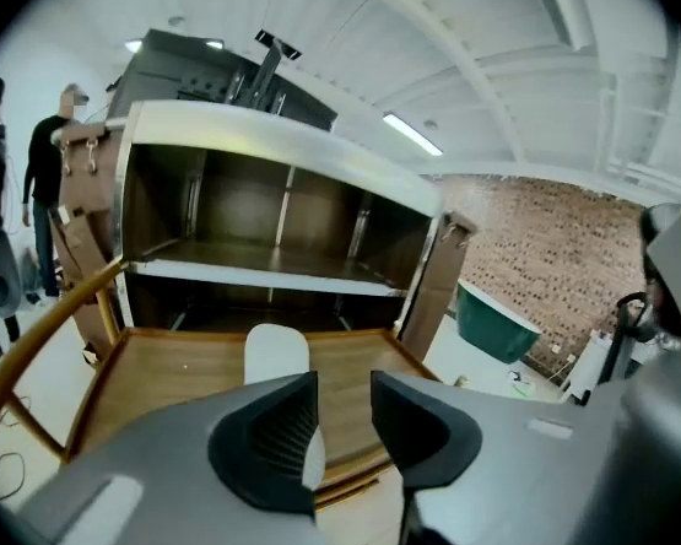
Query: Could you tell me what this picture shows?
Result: A robot gripper is pointed at a wooden tray-like surface with a pale rounded object on it, in front of a mostly empty shelving unit in a bright room with a brick wall.
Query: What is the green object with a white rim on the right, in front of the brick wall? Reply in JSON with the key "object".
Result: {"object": "bathtub"}
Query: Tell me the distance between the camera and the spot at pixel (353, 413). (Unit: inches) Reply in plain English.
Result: It's 10.0 inches away.
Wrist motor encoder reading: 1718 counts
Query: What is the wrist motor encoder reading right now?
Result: 1718 counts
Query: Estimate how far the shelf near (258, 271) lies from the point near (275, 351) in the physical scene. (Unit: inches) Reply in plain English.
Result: ~7.4 inches
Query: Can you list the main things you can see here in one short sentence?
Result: I can see a shelving unit, a wooden tray-like surface, a green tub, a brick wall, ceiling lights, a person and gripper jaws.
